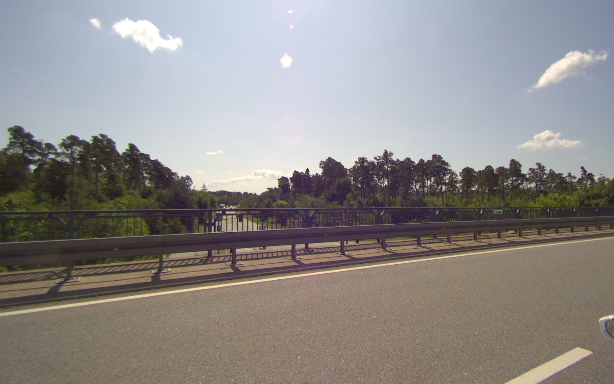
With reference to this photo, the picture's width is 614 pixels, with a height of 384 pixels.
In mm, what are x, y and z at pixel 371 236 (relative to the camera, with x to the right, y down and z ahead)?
(1495, 968, 7634)

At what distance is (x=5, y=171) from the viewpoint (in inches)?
2965

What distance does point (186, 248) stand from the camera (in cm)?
550

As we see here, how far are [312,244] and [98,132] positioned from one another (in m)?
77.5

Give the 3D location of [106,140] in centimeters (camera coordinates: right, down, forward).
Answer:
(-4437, -1132, 6885)

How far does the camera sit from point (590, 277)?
592 centimetres

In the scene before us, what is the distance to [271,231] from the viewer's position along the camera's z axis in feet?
20.6

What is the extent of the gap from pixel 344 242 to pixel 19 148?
293 ft

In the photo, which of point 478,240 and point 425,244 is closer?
point 425,244

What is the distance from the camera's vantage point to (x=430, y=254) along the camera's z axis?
7.73 m

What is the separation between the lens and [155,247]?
17.3ft

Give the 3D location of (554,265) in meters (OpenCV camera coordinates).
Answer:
(5.32, 1.48, 6.81)

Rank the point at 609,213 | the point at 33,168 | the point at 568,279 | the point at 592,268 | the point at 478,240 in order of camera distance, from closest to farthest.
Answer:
1. the point at 568,279
2. the point at 592,268
3. the point at 478,240
4. the point at 609,213
5. the point at 33,168

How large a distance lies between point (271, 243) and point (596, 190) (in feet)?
108

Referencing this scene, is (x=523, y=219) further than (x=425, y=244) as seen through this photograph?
Yes

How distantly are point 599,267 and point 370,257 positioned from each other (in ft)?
16.1

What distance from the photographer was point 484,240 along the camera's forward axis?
32.3 ft

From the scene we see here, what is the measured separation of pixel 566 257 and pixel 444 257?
3.20 metres

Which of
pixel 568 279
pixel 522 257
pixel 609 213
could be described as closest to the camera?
pixel 568 279

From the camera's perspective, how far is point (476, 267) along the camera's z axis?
21.3ft

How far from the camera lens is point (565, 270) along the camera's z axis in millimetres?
6362

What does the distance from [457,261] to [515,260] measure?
1.58m

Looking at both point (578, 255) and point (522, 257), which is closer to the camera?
point (522, 257)
